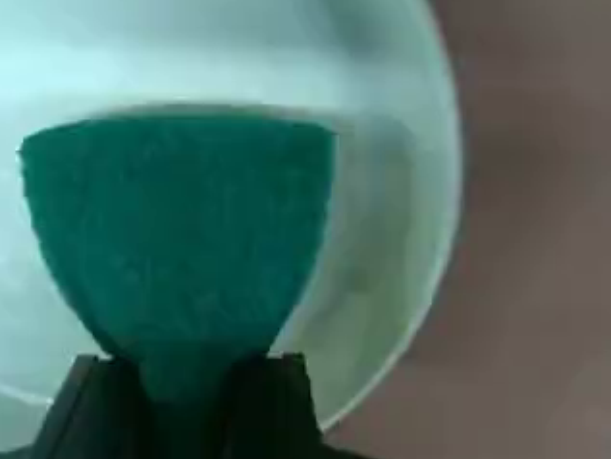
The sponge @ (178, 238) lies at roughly 0.130 meters from the camera.
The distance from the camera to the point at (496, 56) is 0.168 meters.
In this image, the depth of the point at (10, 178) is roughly 0.185 meters.
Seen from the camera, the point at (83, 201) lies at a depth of 0.129 meters.
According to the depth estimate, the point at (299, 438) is 0.116 meters from the camera.
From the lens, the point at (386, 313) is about 0.180 meters away.
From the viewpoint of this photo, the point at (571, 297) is 0.195 meters away.
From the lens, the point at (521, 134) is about 0.176 meters away.
